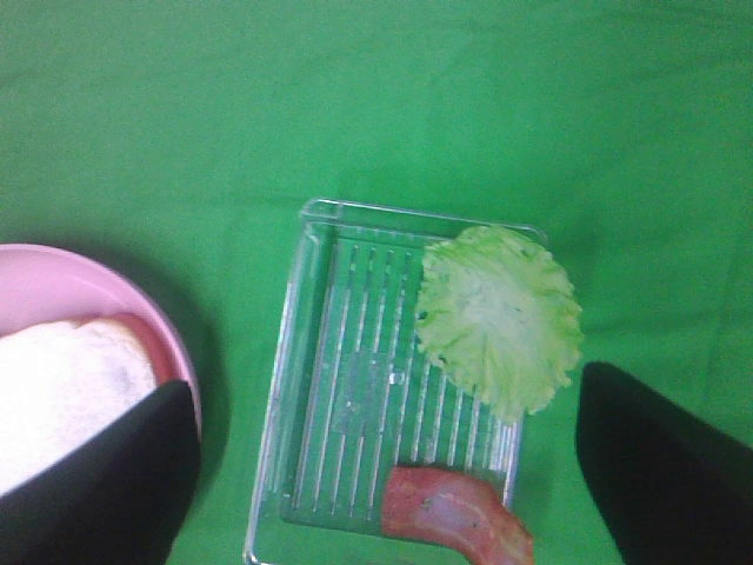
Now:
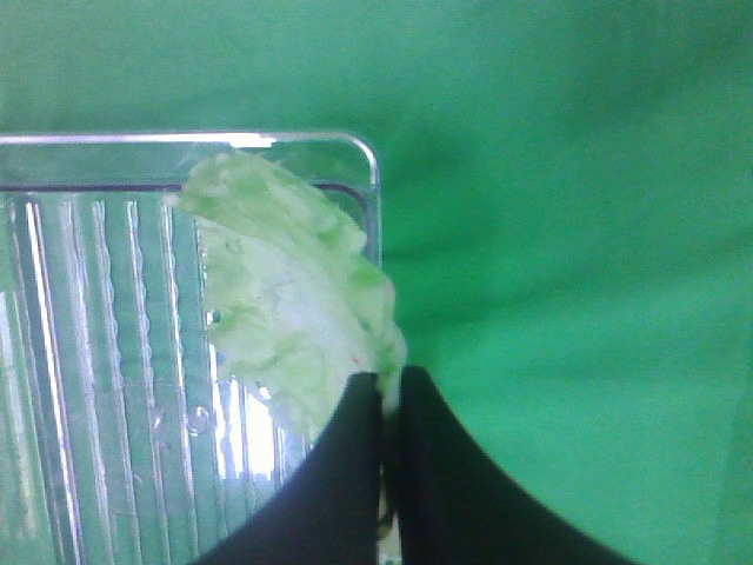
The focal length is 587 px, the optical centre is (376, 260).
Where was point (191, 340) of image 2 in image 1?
[404, 329]
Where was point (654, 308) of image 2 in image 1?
[660, 350]
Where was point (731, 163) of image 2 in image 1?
[703, 278]
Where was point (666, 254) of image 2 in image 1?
[668, 321]
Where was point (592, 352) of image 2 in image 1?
[626, 369]
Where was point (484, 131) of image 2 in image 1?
[580, 242]
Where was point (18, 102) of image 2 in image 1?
[343, 189]
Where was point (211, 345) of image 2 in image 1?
[414, 333]
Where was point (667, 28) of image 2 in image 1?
[675, 209]
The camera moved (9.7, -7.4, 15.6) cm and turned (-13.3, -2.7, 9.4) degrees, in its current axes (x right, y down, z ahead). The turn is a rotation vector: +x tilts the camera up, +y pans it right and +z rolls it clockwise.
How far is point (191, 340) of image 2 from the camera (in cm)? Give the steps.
Same point in image 1: (404, 329)
Lens distortion: small
Corrected for the turn = (404, 329) rotated by (13.3, 2.7, -9.4) degrees = (432, 185)
Parallax in x = 432 - 191 = 241 px
Pixels from centre = 432 - 376 = 56 px
Depth = (focal length * move right - pixels from centre * move ahead) / parallax = (587 * 9.7 - 56 * 15.6) / 241 = (5693.9 - 873.6) / 241 = 4820.3 / 241 = 20.0 cm
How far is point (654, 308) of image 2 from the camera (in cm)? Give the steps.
Same point in image 1: (660, 350)
Lens distortion: small
Corrected for the turn = (660, 350) rotated by (13.3, 2.7, -9.4) degrees = (695, 163)
Parallax in y = 163 - 308 = -145 px
Pixels from centre = 163 - 260 = -97 px
Depth = (focal length * move down - pixels from centre * move ahead) / parallax = (587 * (-7.4) - (-97) * 15.6) / (-145) = (-4343.8 - (-1513.2)) / (-145) = -2830.6 / (-145) = 19.5 cm
